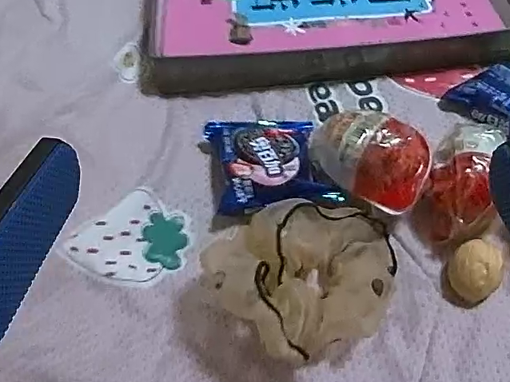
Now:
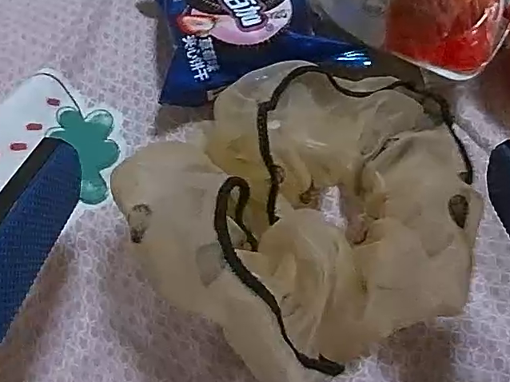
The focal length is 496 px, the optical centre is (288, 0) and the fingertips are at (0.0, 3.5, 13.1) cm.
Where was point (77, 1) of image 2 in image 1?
[157, 138]
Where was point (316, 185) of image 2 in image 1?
[304, 267]
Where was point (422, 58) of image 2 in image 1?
[373, 200]
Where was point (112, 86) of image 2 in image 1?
[184, 199]
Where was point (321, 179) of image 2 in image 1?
[307, 264]
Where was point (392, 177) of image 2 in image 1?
[347, 266]
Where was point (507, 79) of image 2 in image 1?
[428, 213]
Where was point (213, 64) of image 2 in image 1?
[250, 194]
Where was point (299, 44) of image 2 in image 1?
[302, 187]
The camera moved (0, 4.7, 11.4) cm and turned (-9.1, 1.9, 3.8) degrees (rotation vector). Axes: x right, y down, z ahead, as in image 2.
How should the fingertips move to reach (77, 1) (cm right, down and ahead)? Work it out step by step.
Same point in image 1: (157, 138)
Lens distortion: large, but it mostly cancels out here
Without the rotation = (157, 138) rotated by (9.1, -1.9, -3.8) degrees = (150, 66)
Parallax in x = 150 - 77 = 73 px
Pixels from centre = 150 - 288 = -138 px
Depth = (focal length * move right - pixels from centre * move ahead) / parallax = (496 * 0 - (-138) * 11.4) / 73 = (0 - (-1573.2)) / 73 = 1573.2 / 73 = 21.6 cm
Right of the camera: about -9.8 cm
Down from the camera: about 0.0 cm
From the fingertips = (right, down, depth) - fingertips = (-9.8, 0.0, 21.6) - (0.0, 3.5, 13.1) = (-9.8, -3.5, 8.5) cm
Would closing now pinch that exact spot? no
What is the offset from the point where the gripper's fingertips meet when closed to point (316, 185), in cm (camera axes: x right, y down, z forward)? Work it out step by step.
Same point in image 1: (304, 267)
Lens distortion: too large to triangulate
Estimated depth: about 12.9 cm
Right of the camera: about 0.8 cm
Down from the camera: about 5.1 cm
From the fingertips = (right, down, depth) - fingertips = (0.8, 5.1, 12.9) - (0.0, 3.5, 13.1) = (0.8, 1.6, -0.2) cm
Would closing now pinch that exact spot? maybe
